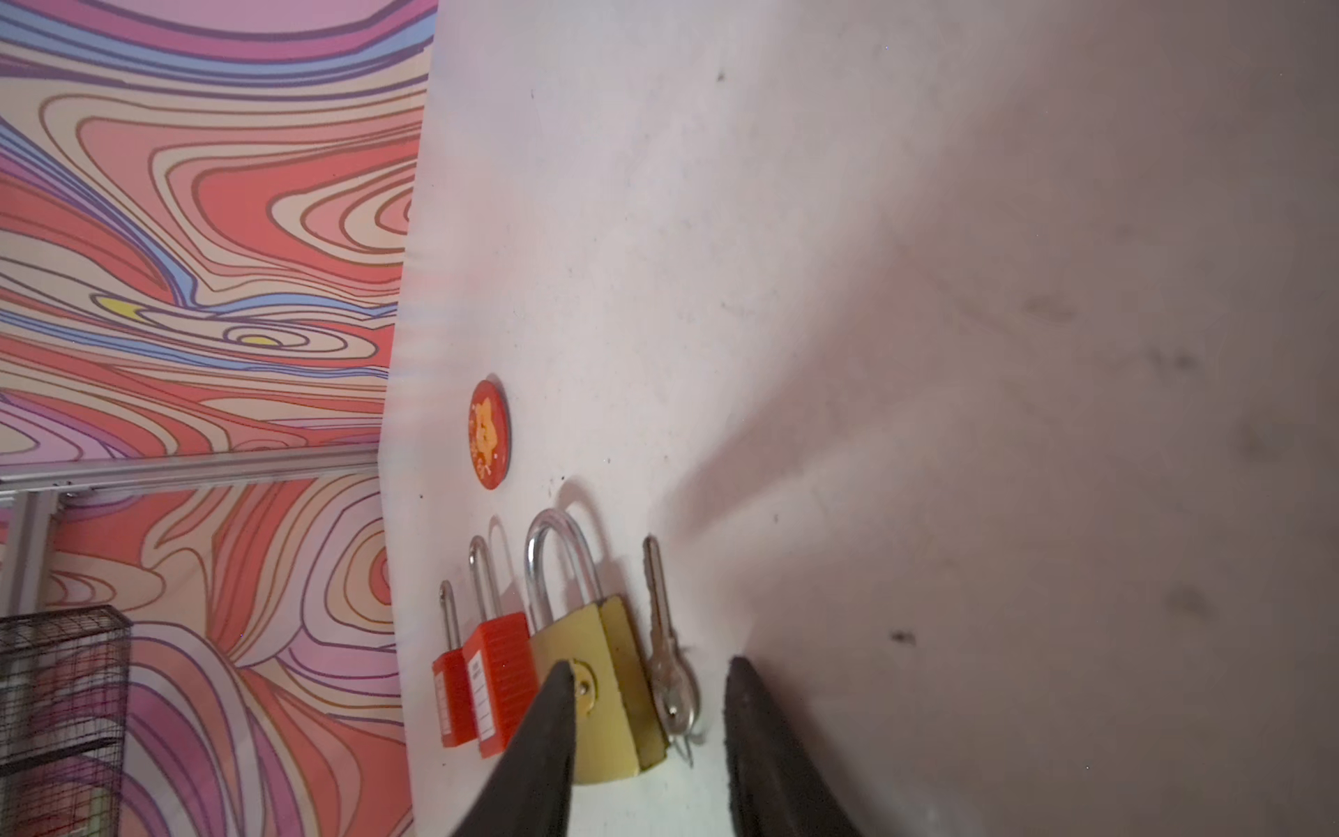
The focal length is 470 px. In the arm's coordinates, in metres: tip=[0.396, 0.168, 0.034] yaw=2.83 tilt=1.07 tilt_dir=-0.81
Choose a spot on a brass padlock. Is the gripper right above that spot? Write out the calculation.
Brass padlock: at (623, 674)
Going straight down, the gripper lands at: (713, 653)
Offset right in the image ≈ -0.025 m
Offset up in the image ≈ -0.013 m
Image right, in the arm's axes = (cos(yaw), sin(yaw)) = (cos(2.83), sin(2.83)) = (-0.952, 0.307)
Image up, in the arm's axes = (-sin(yaw), cos(yaw)) = (-0.307, -0.952)
Move = offset right · image right + offset up · image up = -0.025 · (-0.952, 0.307) + (-0.013) · (-0.307, -0.952) = (0.028, 0.005) m
Target = tip + move = (0.396, 0.168) + (0.028, 0.005) = (0.424, 0.173) m
Distance to move = √(0.028² + 0.005²) = 0.028 m
Lined up (within 0.02 m)? 0.028 ≥ 0.02, so no
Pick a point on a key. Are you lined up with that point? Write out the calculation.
Key: at (657, 616)
Going straight down, the gripper lands at: (713, 653)
Offset right in the image ≈ -0.020 m
Offset up in the image ≈ 0.001 m
Image right, in the arm's axes = (cos(yaw), sin(yaw)) = (cos(2.83), sin(2.83)) = (-0.952, 0.307)
Image up, in the arm's axes = (-sin(yaw), cos(yaw)) = (-0.307, -0.952)
Move = offset right · image right + offset up · image up = -0.020 · (-0.952, 0.307) + 0.001 · (-0.307, -0.952) = (0.019, -0.007) m
Target = tip + move = (0.396, 0.168) + (0.019, -0.007) = (0.415, 0.161) m
Distance to move = √(0.019² + (-0.007)²) = 0.02025 m
Lined up (within 0.02 m)? 0.02025 ≥ 0.02, so no
